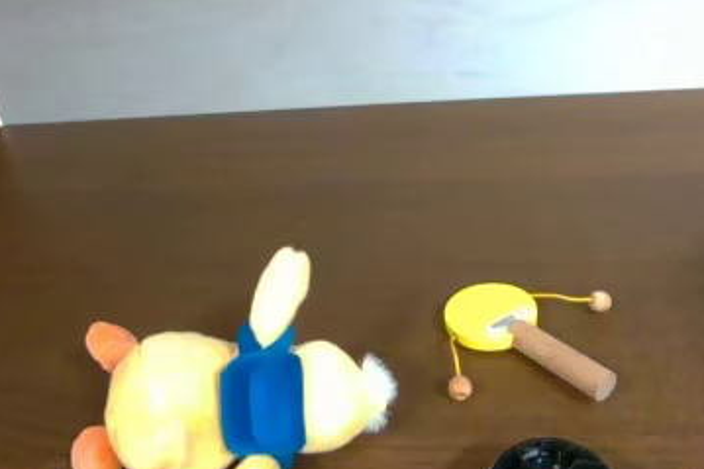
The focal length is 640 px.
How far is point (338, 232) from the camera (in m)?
0.45
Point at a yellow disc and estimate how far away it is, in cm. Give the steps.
Pixel: (483, 303)
Opposite edges: (444, 316), (536, 316)
Apparent size = 536 - 444 = 92 px
True size ~ 4.9 cm
Depth = focal length * true size / apparent size = 640 * 4.9 / 92 = 34.1 cm
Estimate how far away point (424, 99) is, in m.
0.61
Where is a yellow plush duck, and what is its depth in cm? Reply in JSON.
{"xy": [257, 401], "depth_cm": 26.1}
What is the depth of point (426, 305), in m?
0.37
